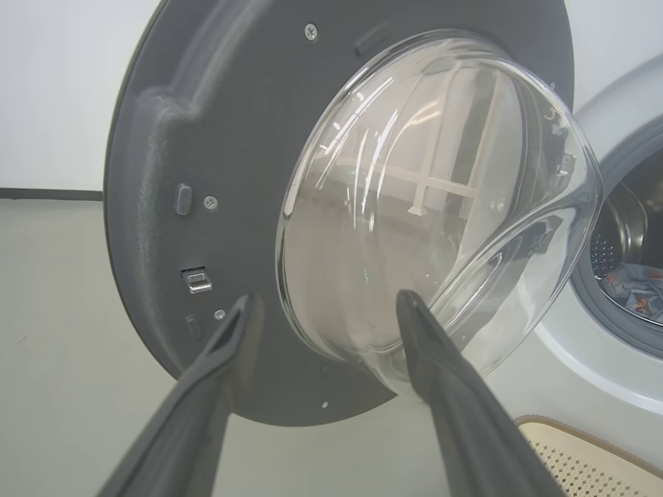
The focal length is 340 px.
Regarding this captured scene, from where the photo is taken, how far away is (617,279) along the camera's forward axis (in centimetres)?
55.9

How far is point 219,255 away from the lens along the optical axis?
17.3cm

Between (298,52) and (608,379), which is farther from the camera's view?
(608,379)

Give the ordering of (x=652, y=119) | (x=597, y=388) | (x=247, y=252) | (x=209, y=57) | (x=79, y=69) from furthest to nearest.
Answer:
1. (x=79, y=69)
2. (x=597, y=388)
3. (x=652, y=119)
4. (x=247, y=252)
5. (x=209, y=57)

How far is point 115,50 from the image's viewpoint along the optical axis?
3.756ft

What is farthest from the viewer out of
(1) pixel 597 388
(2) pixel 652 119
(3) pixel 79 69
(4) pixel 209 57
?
(3) pixel 79 69

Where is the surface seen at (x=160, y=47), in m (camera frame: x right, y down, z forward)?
(-0.072, -0.084, 0.138)

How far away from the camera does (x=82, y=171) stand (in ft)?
4.441

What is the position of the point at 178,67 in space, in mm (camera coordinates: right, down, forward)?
(-65, -77, 141)

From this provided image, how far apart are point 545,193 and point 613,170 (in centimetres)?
24.7

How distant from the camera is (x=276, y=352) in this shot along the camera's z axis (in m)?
0.228

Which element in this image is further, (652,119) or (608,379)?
(608,379)

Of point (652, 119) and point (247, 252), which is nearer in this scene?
point (247, 252)

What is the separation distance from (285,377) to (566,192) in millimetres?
241

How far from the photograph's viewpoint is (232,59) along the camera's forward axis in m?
0.141

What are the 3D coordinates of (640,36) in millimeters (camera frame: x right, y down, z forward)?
(316, -218, 314)

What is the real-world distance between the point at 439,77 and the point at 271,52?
0.095 m

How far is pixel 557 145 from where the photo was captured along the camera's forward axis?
225 millimetres

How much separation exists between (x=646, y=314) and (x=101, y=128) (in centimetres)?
166.7

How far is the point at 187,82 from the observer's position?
0.462 ft

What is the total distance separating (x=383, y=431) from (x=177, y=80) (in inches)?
24.94

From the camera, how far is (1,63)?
1.126m

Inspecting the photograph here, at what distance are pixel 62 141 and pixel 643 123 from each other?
5.591 ft
